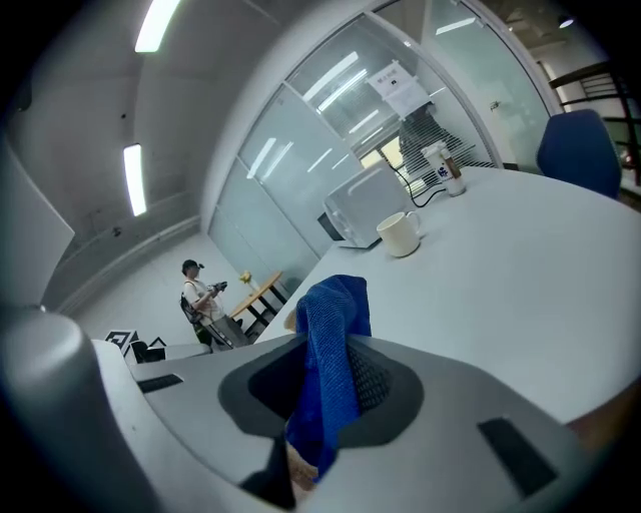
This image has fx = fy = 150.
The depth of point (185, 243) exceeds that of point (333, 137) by 1.36m.
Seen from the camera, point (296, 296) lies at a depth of 0.68m.
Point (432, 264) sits 0.26m from the camera.
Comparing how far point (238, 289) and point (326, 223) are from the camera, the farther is point (238, 289).
